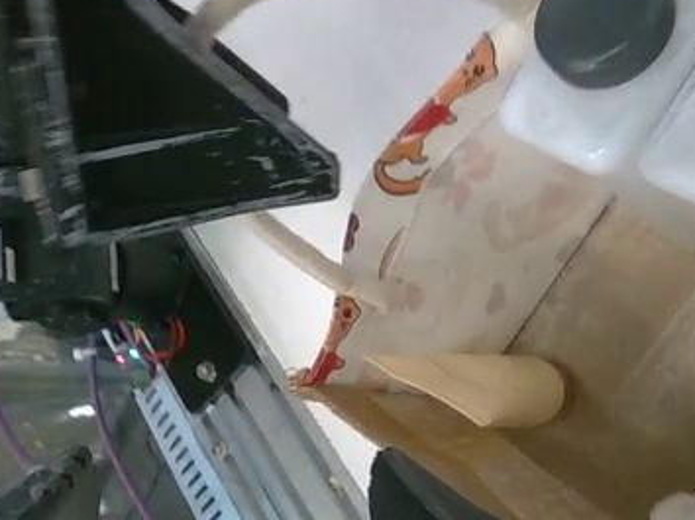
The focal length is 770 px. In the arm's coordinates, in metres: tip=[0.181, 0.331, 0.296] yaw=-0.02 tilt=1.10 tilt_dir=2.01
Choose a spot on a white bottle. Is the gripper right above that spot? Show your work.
White bottle: at (623, 20)
Spot straight below the gripper: (618, 427)
Offset right in the image ≈ 0.047 m
Offset up in the image ≈ 0.114 m
Image right, in the arm's axes = (cos(yaw), sin(yaw)) = (cos(-0.02), sin(-0.02)) = (1.000, -0.020)
Image up, in the arm's axes = (-sin(yaw), cos(yaw)) = (0.020, 1.000)
Move = offset right × image right + offset up × image up = 0.047 × (1.000, -0.020) + 0.114 × (0.020, 1.000) = (0.049, 0.113) m
Goal = tip + move = (0.181, 0.331) + (0.049, 0.113) = (0.230, 0.444) m
Length of the move = √(0.049² + 0.113²) = 0.123 m
Lined up (within 0.02 m)? 0.123 ≥ 0.02, so no
